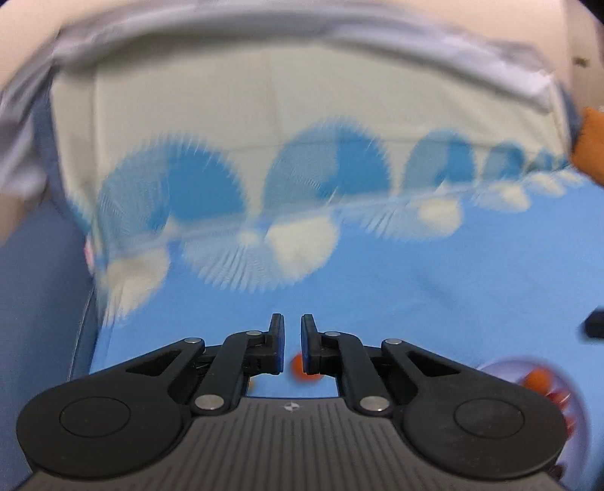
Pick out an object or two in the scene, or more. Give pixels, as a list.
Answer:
- loose orange (296,368)
- orange cushion (591,143)
- plate (527,368)

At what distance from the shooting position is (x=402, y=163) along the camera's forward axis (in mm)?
547

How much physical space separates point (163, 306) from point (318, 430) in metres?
0.391

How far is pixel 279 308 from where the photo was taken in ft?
1.213

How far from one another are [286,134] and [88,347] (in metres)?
0.462

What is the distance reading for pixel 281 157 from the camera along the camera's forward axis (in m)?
0.467

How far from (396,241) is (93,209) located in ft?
1.710

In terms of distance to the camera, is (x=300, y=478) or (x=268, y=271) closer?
(x=300, y=478)

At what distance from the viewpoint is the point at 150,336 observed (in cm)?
33.6

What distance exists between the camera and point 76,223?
1.201 feet

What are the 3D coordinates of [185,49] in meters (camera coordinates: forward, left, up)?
(0.346, 0.179, 0.333)

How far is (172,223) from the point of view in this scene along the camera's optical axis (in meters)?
0.441

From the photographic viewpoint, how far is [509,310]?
0.309 m

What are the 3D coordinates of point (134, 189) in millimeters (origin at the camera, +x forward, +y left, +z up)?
(395, 259, 103)

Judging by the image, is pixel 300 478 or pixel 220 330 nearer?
pixel 300 478

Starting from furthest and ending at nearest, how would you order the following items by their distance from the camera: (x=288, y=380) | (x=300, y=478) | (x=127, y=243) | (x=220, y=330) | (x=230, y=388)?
(x=127, y=243) > (x=220, y=330) > (x=288, y=380) > (x=230, y=388) > (x=300, y=478)

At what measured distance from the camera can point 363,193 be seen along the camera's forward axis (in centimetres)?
54.6

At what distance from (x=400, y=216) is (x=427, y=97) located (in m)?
0.287
